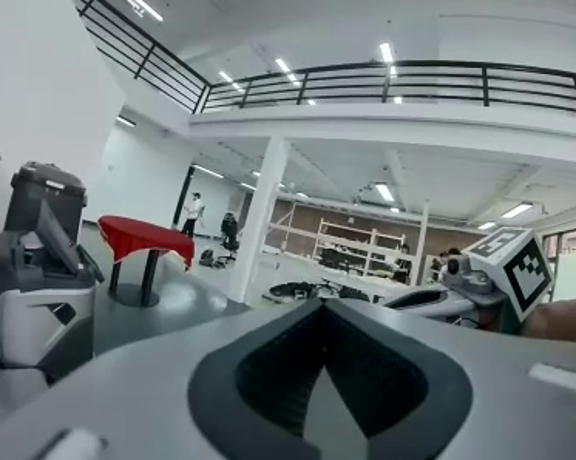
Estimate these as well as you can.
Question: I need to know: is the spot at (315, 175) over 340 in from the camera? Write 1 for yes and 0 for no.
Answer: 0

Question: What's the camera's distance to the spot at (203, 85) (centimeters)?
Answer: 473.6 cm.

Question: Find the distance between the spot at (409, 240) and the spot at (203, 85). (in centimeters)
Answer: 717.0 cm.

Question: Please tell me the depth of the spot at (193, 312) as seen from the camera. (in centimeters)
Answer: 253.4 cm.

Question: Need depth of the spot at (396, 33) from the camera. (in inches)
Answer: 145.7 in.

